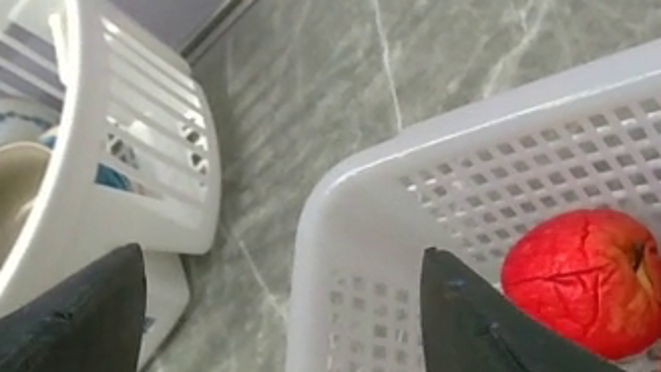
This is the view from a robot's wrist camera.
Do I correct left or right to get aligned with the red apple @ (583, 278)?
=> right
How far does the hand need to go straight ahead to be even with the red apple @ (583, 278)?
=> approximately 9.2 centimetres
